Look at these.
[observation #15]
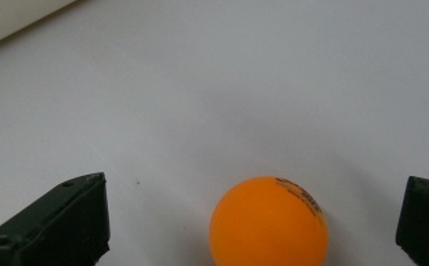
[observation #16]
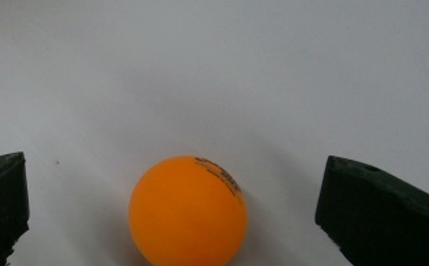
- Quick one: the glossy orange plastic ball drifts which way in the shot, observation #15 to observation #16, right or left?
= left
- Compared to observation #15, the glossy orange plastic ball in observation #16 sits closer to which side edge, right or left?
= left
